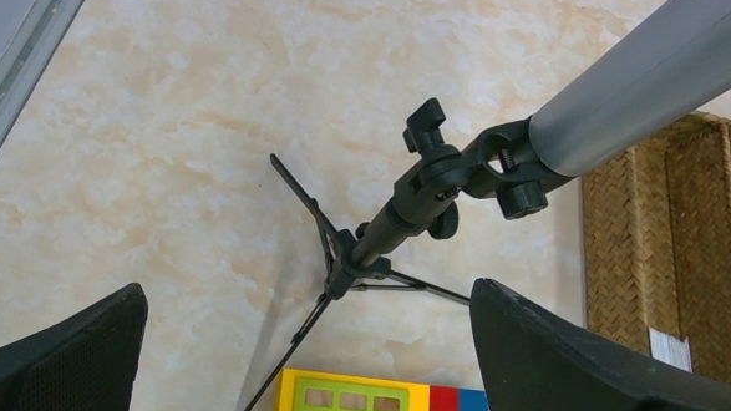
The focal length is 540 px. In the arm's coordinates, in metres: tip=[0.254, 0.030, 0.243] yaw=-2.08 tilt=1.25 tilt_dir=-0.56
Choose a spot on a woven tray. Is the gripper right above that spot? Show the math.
Woven tray: pixel (707, 204)
Going straight down, the gripper lands at: (251, 378)
Gap right in the image ≈ 0.352 m
Gap up in the image ≈ 0.136 m
Image right, in the arm's axes = (cos(yaw), sin(yaw)) = (cos(-2.08), sin(-2.08)) = (-0.487, -0.873)
Image up, in the arm's axes = (-sin(yaw), cos(yaw)) = (0.873, -0.487)
Move = gap right · image right + gap up · image up = 0.352 · (-0.487, -0.873) + 0.136 · (0.873, -0.487) = (-0.053, -0.374) m
New position = tip + move = (0.254, 0.030) + (-0.053, -0.374) = (0.201, -0.344) m
Length of the move = √((-0.053)² + (-0.374)²) = 0.378 m
Lined up (within 0.02 m)? 0.378 ≥ 0.02, so no
